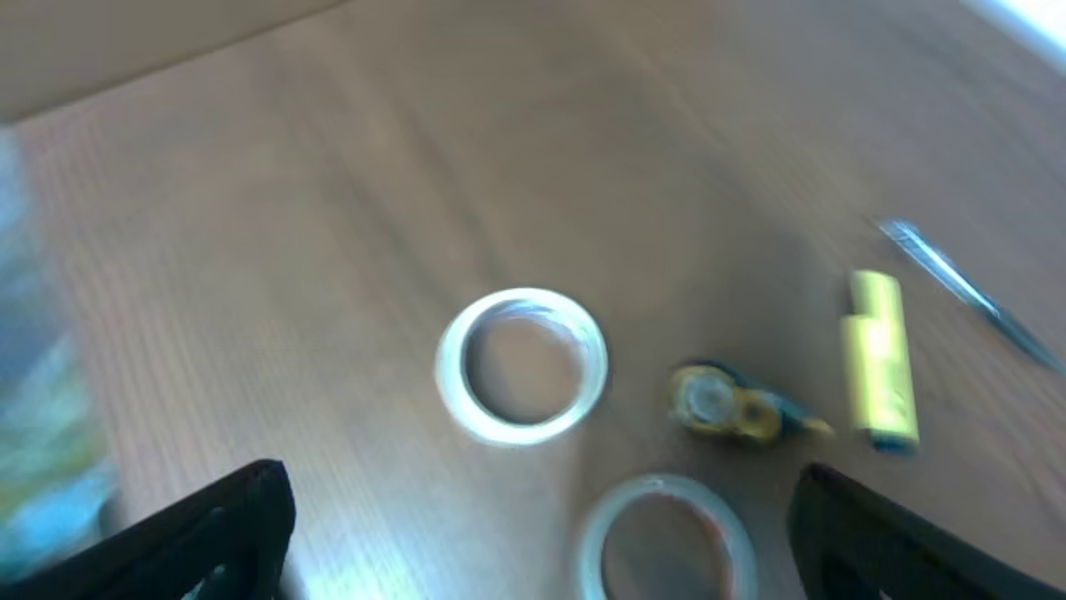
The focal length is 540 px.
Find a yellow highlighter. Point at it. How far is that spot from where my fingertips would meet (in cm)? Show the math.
Where the fingertips would meet: pixel (532, 492), depth ≈ 9.5 cm
Yellow highlighter: pixel (875, 334), depth ≈ 34.2 cm
Forward = object depth - fingertip depth = 34.2 - 9.5 = 24.7 cm
Right of the fingertips ≈ 21.6 cm
Down from the fingertips ≈ -1.2 cm
Straight-line distance = √(forward² + right² + down²) = √(24.7² + 21.6² + (-1.2)²) = 32.8 cm
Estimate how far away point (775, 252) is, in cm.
37.8
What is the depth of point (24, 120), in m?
0.401
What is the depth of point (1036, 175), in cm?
41.4
